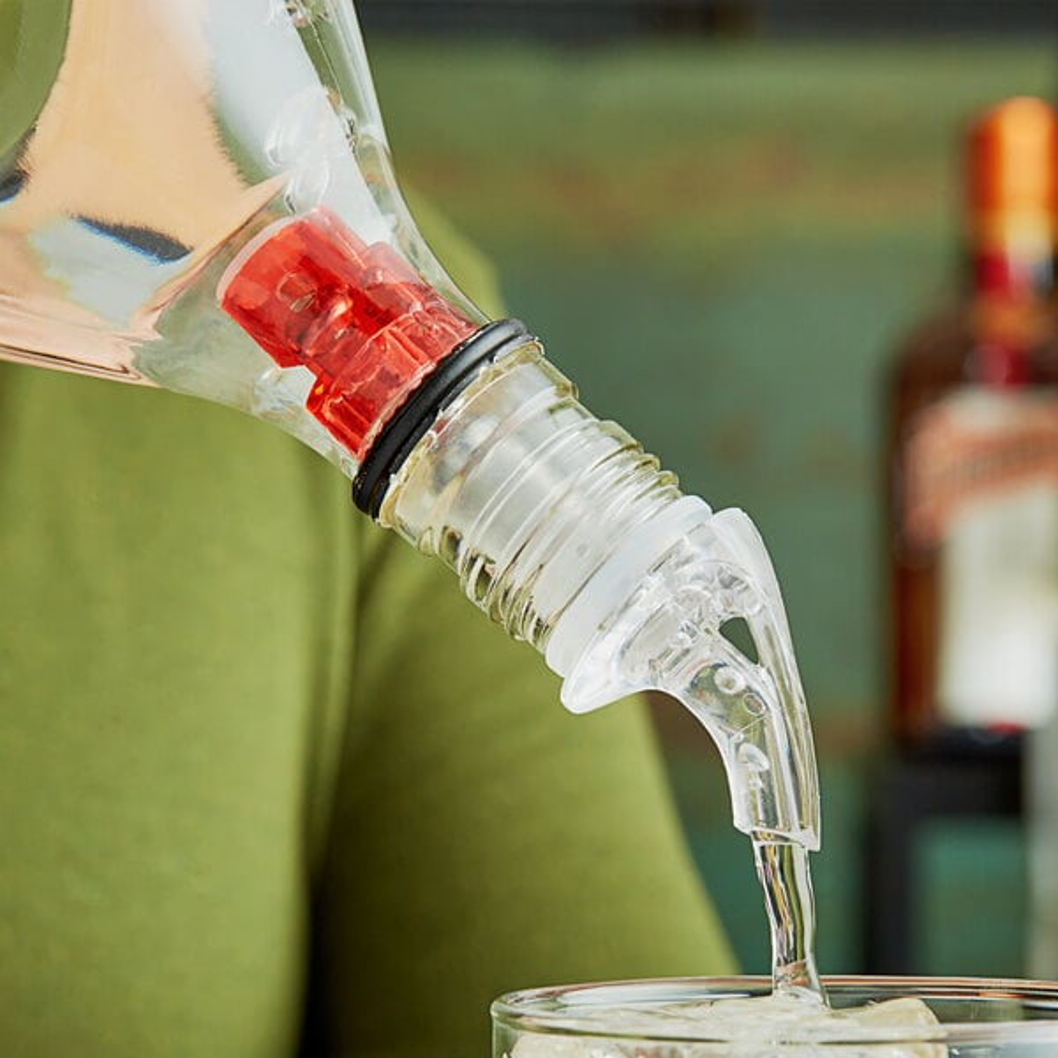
- Find the depth of the black rubber collar.
(A) 220 mm
(B) 405 mm
(C) 120 mm
- (B)
- Sanity check: how long is the plastic pourer spout really?
(A) 182 mm
(B) 94 mm
(C) 49 mm
- (C)
- Give me the width of the plastic pourer spout, please.
(A) 21 mm
(B) 32 mm
- (B)
